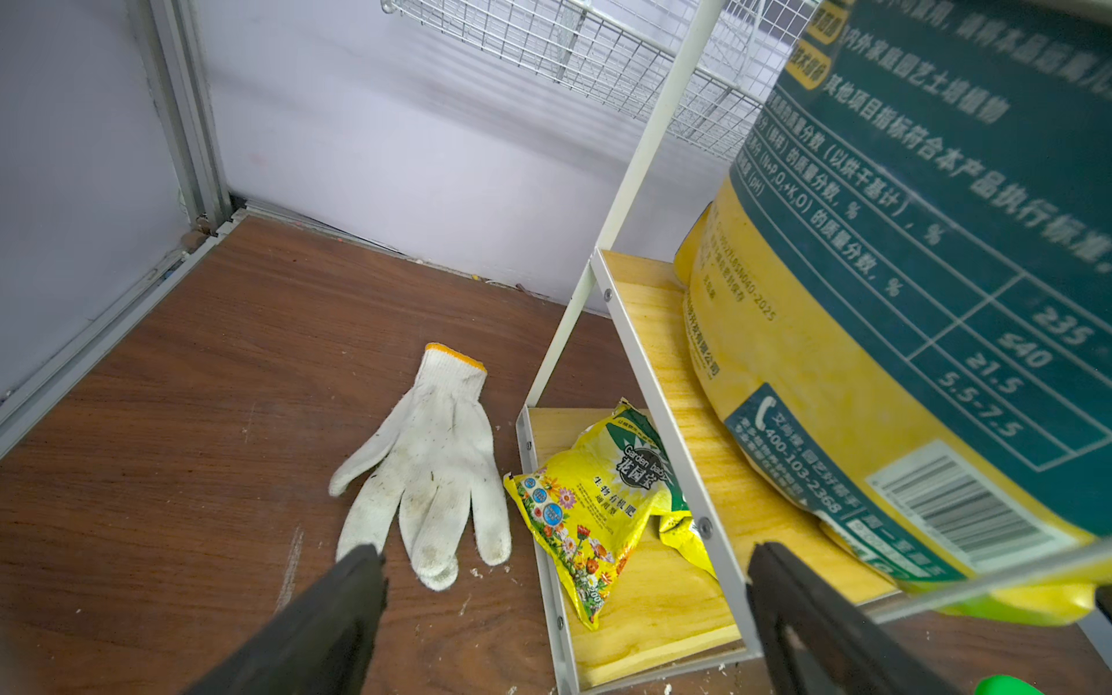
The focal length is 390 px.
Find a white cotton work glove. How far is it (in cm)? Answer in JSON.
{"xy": [430, 445], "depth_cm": 32.8}
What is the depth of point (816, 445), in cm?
13.8
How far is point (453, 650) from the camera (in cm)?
26.3
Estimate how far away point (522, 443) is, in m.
0.372
